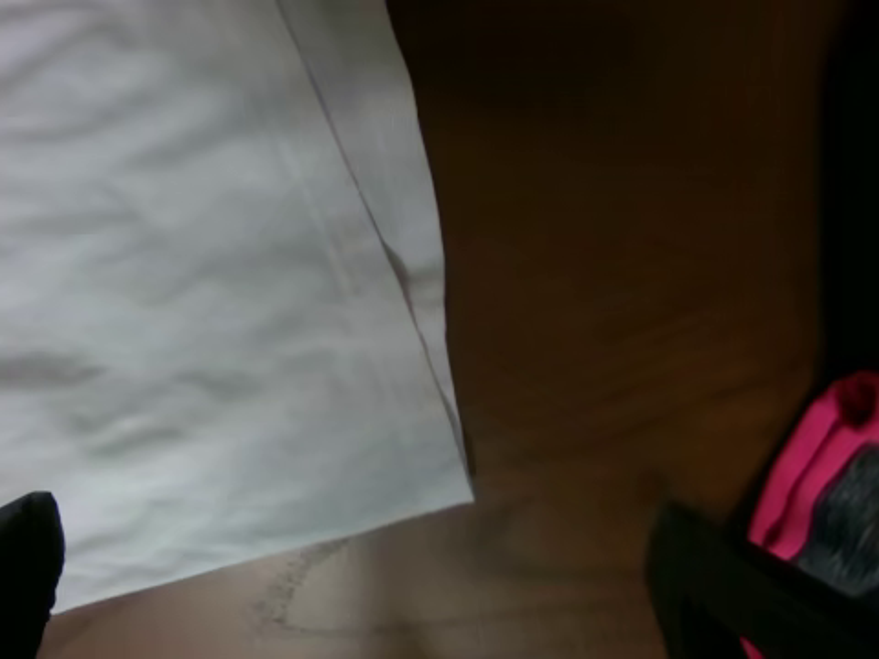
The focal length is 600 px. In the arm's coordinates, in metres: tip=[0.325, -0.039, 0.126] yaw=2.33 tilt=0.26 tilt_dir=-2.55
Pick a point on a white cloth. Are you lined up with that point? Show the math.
White cloth: at (96, 229)
Going straight down, the gripper lands at: (339, 354)
Offset right in the picture ≈ -0.090 m
Offset up in the picture ≈ 0.048 m
Picture right, in the arm's axes = (cos(yaw), sin(yaw)) = (cos(2.33), sin(2.33)) = (-0.688, 0.725)
Picture up, in the arm's axes = (-sin(yaw), cos(yaw)) = (-0.725, -0.688)
Move = offset right × picture right + offset up × picture up = -0.090 × (-0.688, 0.725) + 0.048 × (-0.725, -0.688) = (0.027, -0.098) m
Goal = tip + move = (0.325, -0.039) + (0.027, -0.098) = (0.352, -0.137) m
Length of the move = √(0.027² + (-0.098)²) = 0.102 m
Lined up (within 0.02 m)? 0.102 ≥ 0.02, so no
